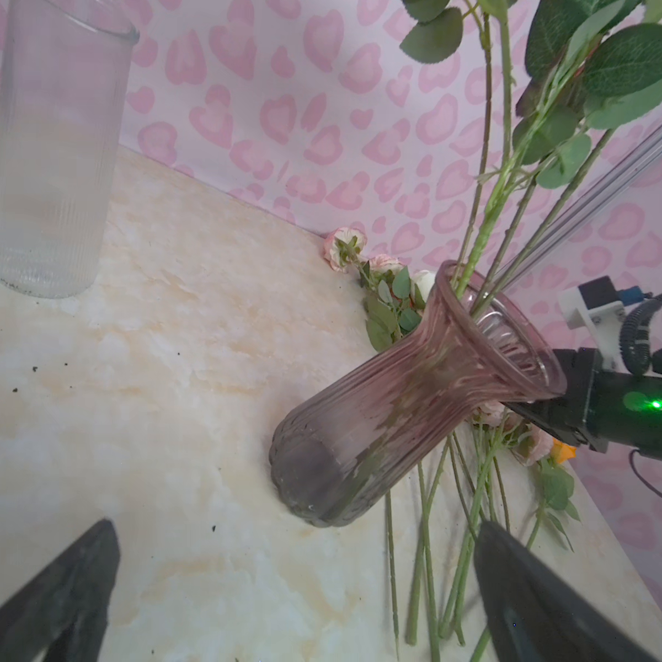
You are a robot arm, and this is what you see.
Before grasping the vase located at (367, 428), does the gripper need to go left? no
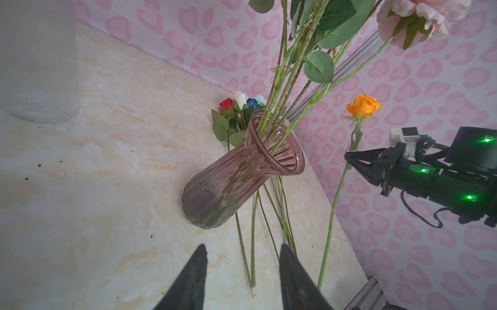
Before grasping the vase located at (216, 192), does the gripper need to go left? yes
